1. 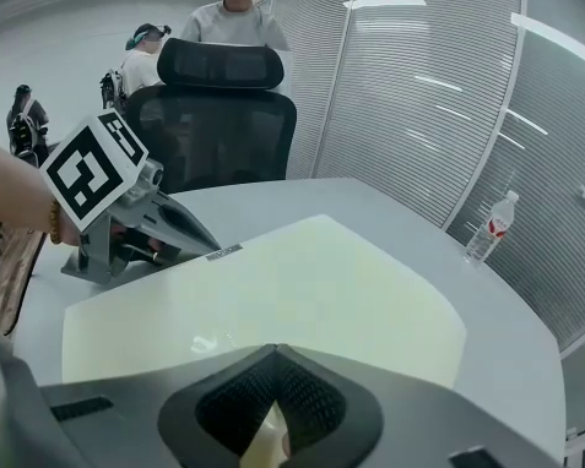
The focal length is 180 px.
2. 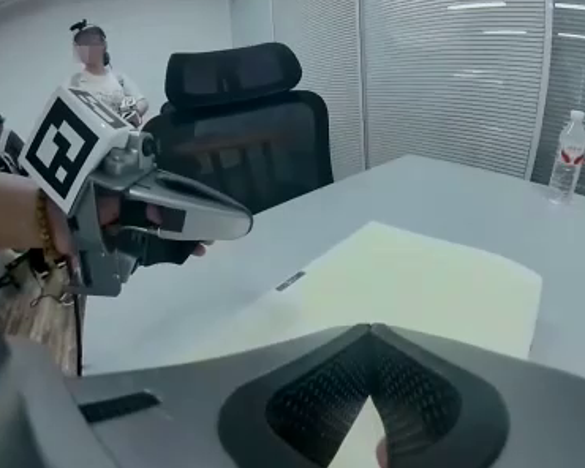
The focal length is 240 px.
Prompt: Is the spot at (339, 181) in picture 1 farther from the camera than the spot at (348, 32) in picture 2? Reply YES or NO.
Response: NO.

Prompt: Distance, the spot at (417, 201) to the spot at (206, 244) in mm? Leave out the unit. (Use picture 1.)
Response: 1156

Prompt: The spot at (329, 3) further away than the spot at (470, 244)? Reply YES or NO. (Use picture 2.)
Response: YES.

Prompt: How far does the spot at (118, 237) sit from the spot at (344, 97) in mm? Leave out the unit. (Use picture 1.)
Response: 1480

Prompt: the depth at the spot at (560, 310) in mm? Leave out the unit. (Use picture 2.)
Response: 166

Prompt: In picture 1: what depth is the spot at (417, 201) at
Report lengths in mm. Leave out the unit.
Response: 983

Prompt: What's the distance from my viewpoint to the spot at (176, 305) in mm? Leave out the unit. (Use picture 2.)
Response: 349

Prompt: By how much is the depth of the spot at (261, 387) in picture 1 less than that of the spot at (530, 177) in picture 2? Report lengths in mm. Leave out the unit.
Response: 615

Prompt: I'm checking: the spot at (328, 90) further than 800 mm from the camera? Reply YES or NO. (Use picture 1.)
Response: YES.

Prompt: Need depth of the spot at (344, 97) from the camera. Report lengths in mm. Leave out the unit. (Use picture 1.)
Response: 1144

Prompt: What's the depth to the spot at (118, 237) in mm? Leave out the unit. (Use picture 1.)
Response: 136

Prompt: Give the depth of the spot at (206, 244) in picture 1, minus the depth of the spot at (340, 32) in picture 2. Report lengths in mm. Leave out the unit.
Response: -1027

